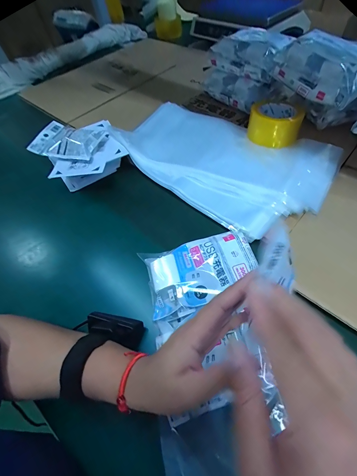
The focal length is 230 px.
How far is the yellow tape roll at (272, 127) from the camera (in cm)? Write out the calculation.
Edges: (248, 124), (301, 124)
Real size ≈ 11.6 cm
Size in pixels = 301 − 248 = 53 px
Depth = focal length × real size / size in pixels = 230 × 11.6 / 53 = 50.3 cm
